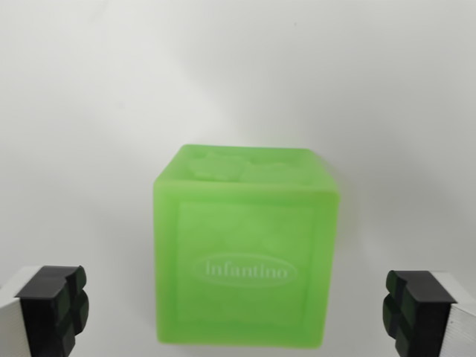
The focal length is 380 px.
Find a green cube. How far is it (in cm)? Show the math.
Position in the image: (245, 216)
Endpoints: (156, 243), (332, 249)
Apparent span = √((332 - 156)² + (249 - 243)²) = 176 px
Real span ≈ 5.3 cm
Depth = focal length × real span / apparent span = 380 × 5.3 / 176 = 11.4 cm
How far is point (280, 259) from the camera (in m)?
0.115
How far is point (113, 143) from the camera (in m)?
0.157
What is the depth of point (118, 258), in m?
0.172
